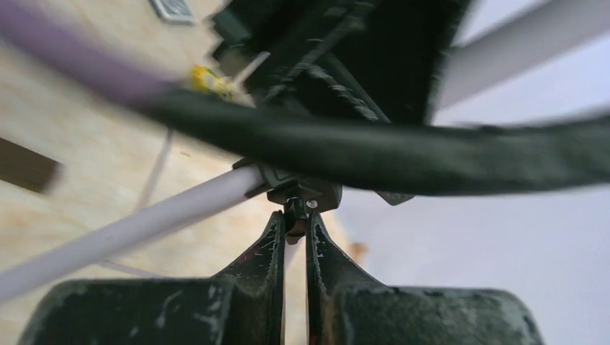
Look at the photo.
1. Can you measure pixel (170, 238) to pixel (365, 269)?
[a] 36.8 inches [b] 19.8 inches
b
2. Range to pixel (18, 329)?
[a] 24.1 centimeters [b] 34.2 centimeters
a
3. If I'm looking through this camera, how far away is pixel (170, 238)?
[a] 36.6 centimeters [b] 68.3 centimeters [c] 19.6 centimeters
a
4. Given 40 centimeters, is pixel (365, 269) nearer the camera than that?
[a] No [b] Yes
a
